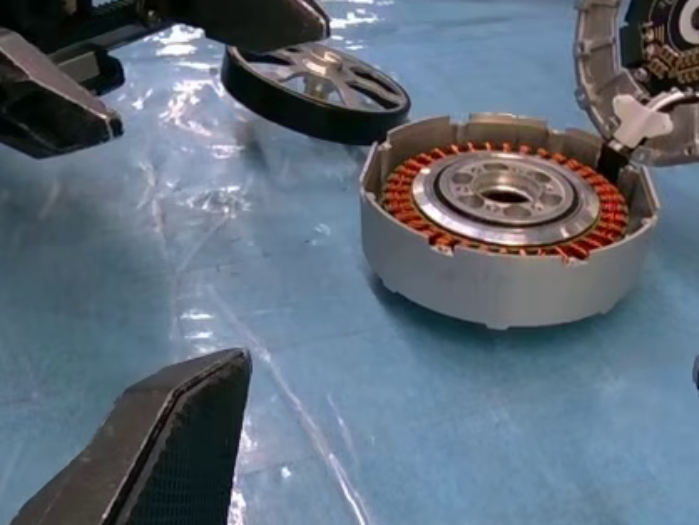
What's the difference between how far pixel <499, 24> is and how far pixel <485, 154> is from the camera? In centimeters, please. 22.3 centimeters
What's the difference between how far pixel <97, 296> is and how far pixel <320, 445> is from the camera? In centimeters, please. 4.8 centimeters
What's the difference between how far the spoked rotor at <311, 91> is and how far pixel <589, 183> is from the camera? In centimeters, please. 8.1 centimeters
What's the difference between how far pixel <72, 183> is and how far pixel <509, 378> is from the camera? In centimeters, please. 8.5 centimeters
how far pixel <509, 378> from the spoked rotor at <311, 91>
In centimeters, please. 16.6 centimeters
Any idea how far pixel <485, 154> is from pixel <499, 24>? In centimeters, please. 26.1 centimeters
What is the direct line distance between pixel <589, 183> and pixel <320, 445>? In centimeters, please. 12.3 centimeters
